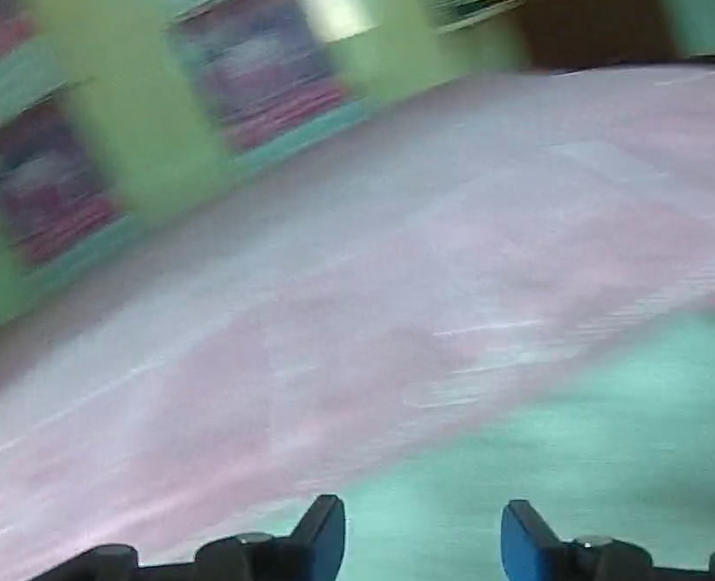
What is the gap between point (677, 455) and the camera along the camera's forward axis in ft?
0.663

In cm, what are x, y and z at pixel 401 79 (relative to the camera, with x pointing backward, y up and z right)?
(-197.0, 66.3, 12.6)

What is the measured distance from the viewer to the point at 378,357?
0.398 meters

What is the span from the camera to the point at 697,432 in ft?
0.676

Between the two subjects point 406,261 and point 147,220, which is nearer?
point 406,261

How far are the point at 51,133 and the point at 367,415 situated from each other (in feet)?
6.015

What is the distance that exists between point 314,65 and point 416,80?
0.324 m

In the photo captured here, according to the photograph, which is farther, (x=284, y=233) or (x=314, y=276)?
(x=284, y=233)

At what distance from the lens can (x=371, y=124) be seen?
1196 mm

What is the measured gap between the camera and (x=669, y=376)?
0.788ft

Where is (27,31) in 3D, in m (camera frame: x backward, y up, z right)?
(-1.701, 0.807, -1.017)

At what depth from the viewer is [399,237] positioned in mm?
565

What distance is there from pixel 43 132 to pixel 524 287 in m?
1.845

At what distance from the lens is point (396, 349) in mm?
395

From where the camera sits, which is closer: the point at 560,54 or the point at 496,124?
the point at 496,124

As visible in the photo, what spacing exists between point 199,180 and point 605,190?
165.3cm

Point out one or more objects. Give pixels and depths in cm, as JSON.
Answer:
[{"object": "bedspread", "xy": [350, 289], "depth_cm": 51.7}, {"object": "pants", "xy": [657, 448], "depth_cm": 21.0}]

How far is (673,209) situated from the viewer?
37.8cm
